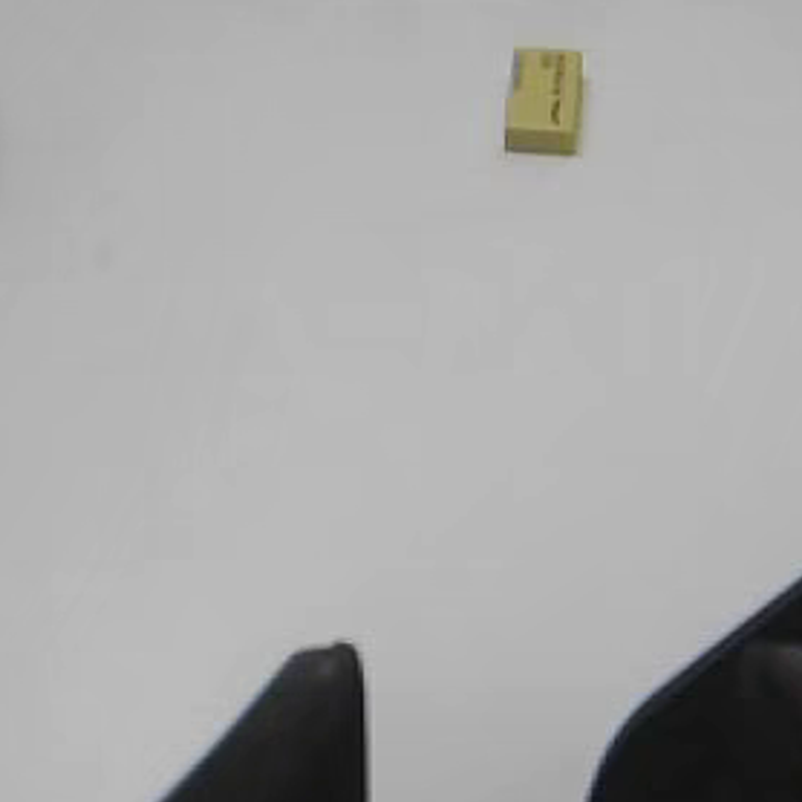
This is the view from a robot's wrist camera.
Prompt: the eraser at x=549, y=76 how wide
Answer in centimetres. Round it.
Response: Around 2 cm

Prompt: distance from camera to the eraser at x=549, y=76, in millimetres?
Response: Around 422 mm

